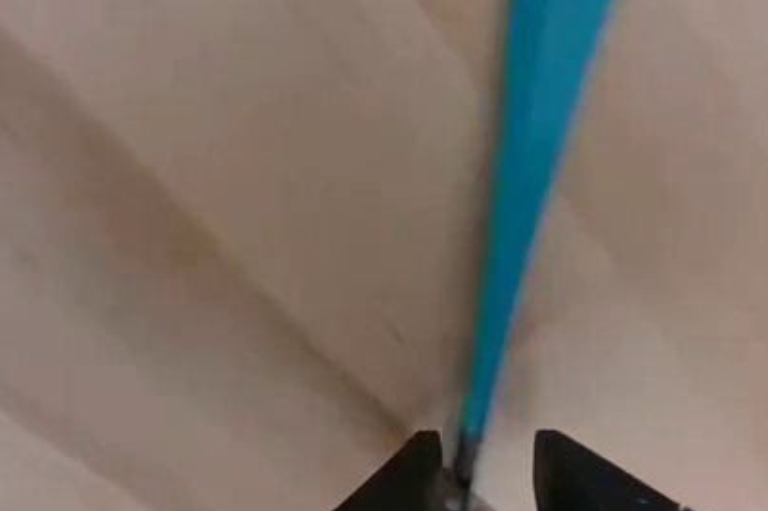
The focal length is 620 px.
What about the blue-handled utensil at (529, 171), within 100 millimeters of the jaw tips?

Yes.

